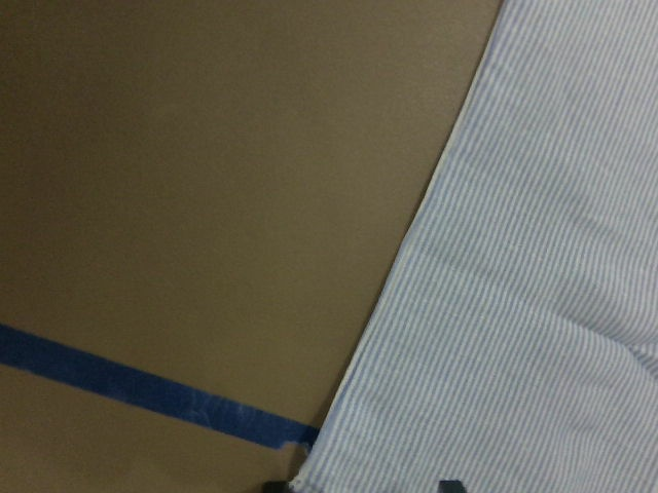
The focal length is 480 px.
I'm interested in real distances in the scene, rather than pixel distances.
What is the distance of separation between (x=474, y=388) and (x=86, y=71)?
0.156m

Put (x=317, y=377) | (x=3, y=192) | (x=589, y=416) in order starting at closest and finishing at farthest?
(x=3, y=192), (x=317, y=377), (x=589, y=416)

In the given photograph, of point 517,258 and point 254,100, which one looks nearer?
point 254,100

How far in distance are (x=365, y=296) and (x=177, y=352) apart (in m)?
0.061

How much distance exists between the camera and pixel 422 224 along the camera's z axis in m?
0.160

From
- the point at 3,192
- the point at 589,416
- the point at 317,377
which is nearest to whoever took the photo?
the point at 3,192

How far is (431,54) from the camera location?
16.1cm

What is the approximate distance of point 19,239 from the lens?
0.424 feet

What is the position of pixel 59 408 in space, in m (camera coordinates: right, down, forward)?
(-0.075, 0.044, 0.132)

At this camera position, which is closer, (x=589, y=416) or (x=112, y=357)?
(x=112, y=357)

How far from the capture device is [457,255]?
0.164 meters

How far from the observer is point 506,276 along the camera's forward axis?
0.169m

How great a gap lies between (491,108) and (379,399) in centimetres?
10.6

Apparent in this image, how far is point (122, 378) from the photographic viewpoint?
0.137 metres

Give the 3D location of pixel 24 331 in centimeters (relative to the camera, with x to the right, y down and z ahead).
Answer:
(-8.3, 2.2, 13.0)

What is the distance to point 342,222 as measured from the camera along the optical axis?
154 mm

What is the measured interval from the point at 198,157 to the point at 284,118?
0.029 m

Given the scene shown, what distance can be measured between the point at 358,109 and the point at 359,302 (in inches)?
2.46

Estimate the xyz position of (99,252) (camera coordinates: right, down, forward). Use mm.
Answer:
(-65, 1, 135)

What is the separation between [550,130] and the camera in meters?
0.173

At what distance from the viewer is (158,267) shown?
5.47 inches

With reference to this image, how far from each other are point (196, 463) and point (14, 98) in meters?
0.115

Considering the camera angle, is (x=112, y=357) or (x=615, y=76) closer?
(x=112, y=357)
